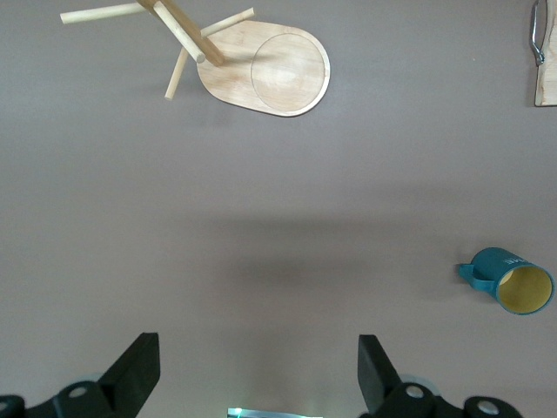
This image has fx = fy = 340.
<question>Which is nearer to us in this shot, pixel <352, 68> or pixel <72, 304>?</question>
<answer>pixel <352, 68></answer>
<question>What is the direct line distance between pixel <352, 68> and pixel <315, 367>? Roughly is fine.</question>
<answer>around 55 centimetres</answer>
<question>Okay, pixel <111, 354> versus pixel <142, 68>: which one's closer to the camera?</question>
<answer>pixel <142, 68></answer>
